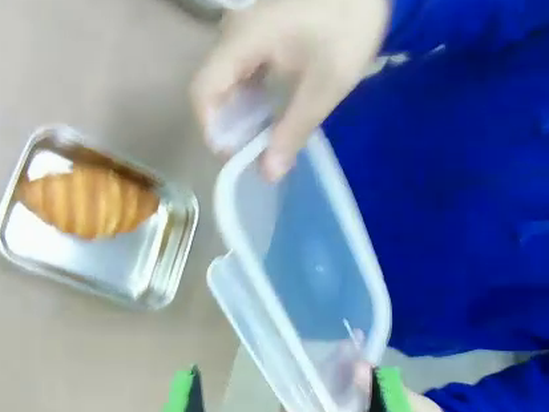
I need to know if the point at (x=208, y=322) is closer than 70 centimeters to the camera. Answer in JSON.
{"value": true}

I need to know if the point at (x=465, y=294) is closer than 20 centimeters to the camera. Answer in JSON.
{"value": false}

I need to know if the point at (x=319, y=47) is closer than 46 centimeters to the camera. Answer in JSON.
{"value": true}

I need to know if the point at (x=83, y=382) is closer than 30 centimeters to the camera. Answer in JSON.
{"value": false}

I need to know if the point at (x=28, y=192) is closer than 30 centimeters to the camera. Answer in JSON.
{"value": false}

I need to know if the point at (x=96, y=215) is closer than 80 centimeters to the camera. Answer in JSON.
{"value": true}

